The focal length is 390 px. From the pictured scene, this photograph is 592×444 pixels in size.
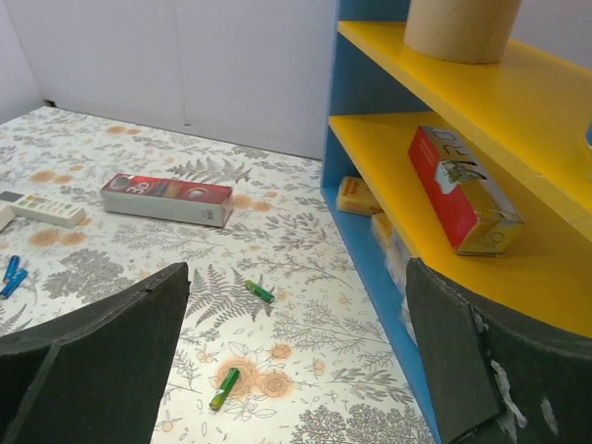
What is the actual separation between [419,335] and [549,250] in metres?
0.30

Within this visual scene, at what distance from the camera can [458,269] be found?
1.104 feet

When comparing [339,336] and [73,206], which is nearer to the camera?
[339,336]

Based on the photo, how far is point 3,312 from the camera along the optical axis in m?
0.45

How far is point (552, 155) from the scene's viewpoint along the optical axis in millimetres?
231

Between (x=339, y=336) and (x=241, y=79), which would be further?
(x=241, y=79)

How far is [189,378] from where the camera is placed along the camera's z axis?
39.8cm

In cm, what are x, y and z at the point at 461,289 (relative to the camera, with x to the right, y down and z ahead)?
(4.9, 2.0, 11.2)

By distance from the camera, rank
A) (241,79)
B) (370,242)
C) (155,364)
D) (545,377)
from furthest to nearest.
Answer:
(241,79) → (370,242) → (155,364) → (545,377)

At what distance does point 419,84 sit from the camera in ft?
1.07

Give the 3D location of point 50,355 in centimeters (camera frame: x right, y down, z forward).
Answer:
(-4.4, 2.4, 6.8)

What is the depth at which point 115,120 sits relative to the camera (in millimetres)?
867

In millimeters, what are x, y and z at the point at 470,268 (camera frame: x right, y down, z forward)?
(155, 41, 338)

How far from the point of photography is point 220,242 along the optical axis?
1.848ft

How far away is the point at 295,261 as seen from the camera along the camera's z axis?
1.766ft

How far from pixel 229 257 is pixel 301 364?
7.44 inches

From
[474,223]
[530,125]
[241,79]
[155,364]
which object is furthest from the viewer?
[241,79]

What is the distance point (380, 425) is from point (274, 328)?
153 millimetres

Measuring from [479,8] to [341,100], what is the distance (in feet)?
0.82

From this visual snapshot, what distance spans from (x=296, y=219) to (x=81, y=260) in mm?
310

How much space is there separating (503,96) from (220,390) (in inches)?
14.63

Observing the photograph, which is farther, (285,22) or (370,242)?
(285,22)

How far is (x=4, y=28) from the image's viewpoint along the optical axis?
83.4 cm
